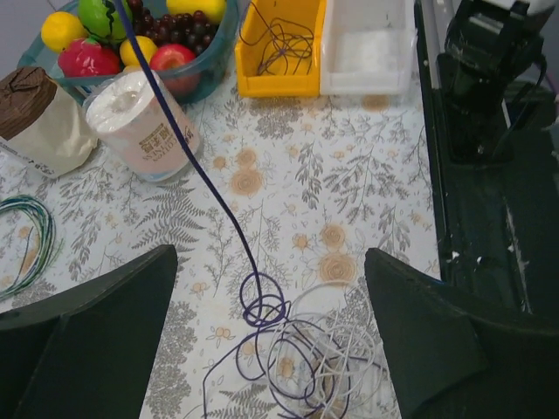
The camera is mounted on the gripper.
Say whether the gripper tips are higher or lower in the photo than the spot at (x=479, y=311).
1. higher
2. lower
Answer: 1
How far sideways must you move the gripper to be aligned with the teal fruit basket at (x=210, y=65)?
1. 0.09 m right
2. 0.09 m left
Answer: 2
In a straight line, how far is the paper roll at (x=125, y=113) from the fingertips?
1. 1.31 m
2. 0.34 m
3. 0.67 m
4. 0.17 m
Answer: 2
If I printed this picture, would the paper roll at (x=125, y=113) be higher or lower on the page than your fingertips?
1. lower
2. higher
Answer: 2
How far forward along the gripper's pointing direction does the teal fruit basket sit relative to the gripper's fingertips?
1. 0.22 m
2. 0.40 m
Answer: 2
